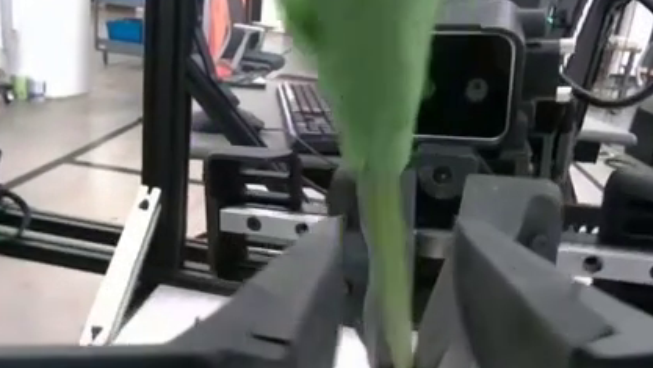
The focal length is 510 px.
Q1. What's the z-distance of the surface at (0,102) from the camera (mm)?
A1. approx. 3814 millimeters

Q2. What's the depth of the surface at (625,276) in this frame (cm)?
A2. approx. 16.2 centimeters

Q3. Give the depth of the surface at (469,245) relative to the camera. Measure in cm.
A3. approx. 9.4 centimeters

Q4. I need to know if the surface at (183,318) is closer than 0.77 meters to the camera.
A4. yes

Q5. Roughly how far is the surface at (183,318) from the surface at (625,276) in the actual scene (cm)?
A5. approx. 40.6 centimeters

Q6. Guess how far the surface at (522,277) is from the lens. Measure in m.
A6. approx. 0.076 meters

